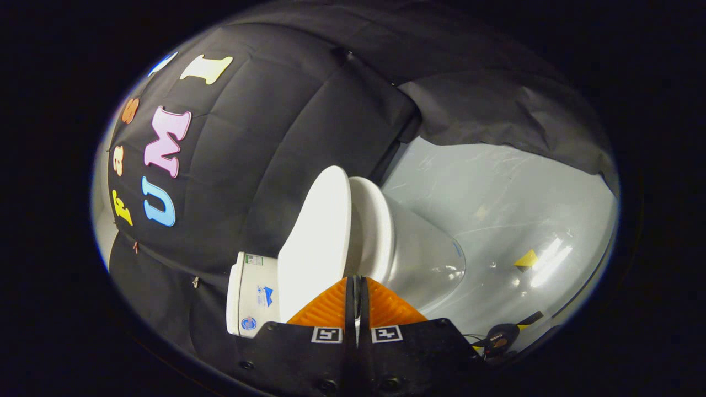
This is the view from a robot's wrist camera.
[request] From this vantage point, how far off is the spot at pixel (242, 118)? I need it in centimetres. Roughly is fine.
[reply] Roughly 50 centimeters.
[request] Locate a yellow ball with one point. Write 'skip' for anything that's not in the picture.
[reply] skip
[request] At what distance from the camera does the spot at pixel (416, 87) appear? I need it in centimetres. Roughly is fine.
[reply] Roughly 57 centimeters.
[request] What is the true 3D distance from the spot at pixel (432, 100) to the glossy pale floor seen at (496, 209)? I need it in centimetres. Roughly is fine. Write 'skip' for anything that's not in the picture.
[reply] Roughly 56 centimeters.
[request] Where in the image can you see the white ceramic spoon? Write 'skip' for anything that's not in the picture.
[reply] skip
